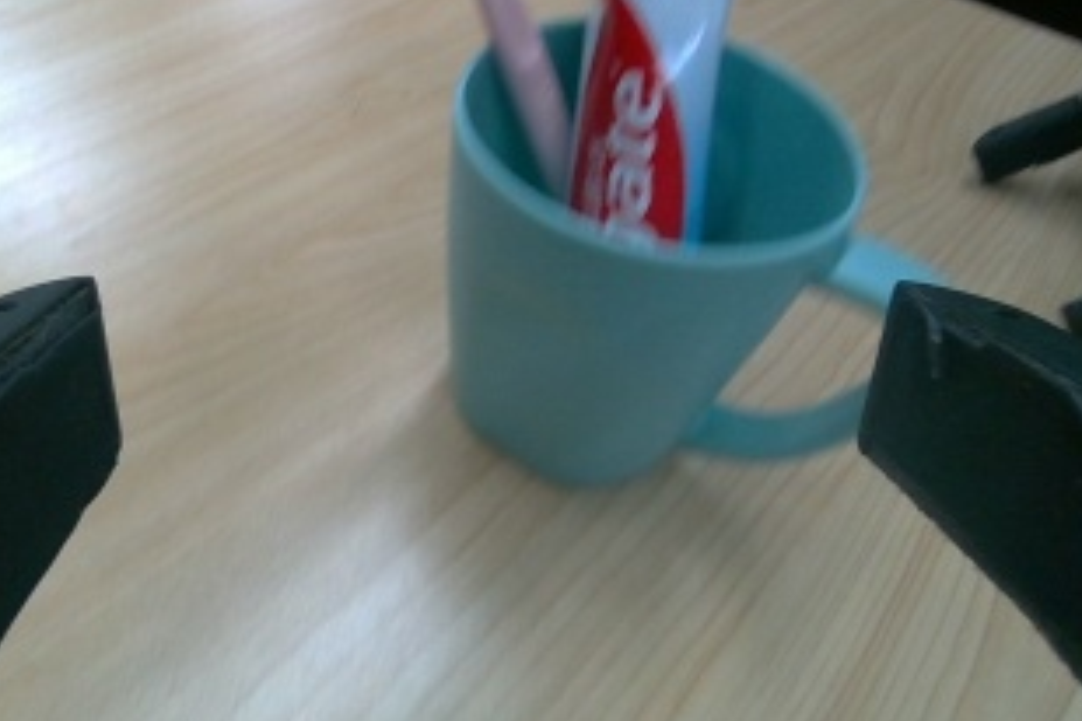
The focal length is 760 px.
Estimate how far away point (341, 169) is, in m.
0.300
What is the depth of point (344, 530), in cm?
20.4
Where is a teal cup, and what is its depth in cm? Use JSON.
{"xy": [607, 327], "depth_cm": 15.6}
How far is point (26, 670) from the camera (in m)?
0.176
